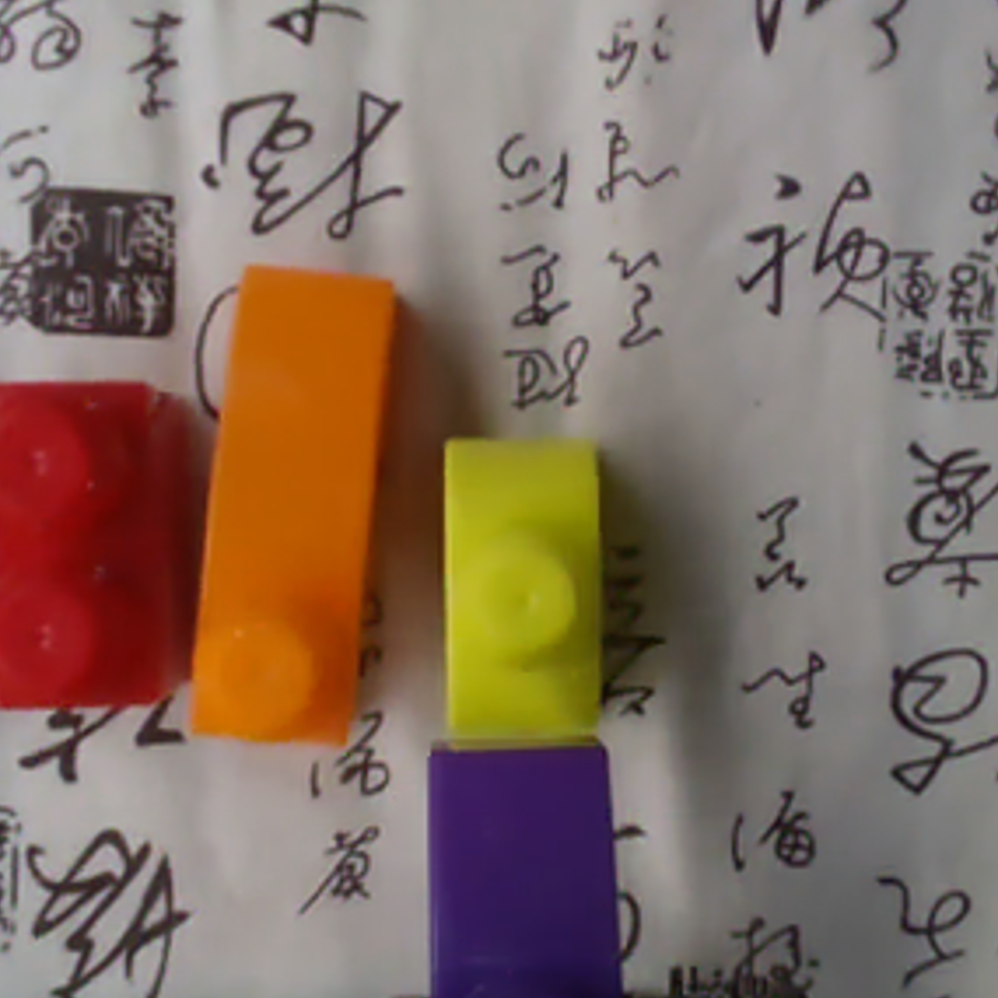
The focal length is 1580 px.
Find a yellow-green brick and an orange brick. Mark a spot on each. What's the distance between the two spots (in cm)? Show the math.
Yellow-green brick: at (523, 565), depth ≈ 28.7 cm
Orange brick: at (313, 327), depth ≈ 31.2 cm
Gap across the image ≈ 6.3 cm
Depth gap = 31.2 - 28.7 = 2.5 cm
Distance = √(gap across the image² + depth gap²) = √(6.3² + 2.5²) = 6.8 cm
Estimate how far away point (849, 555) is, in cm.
34.6
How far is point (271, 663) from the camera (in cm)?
28.5
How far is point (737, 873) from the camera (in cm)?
34.6
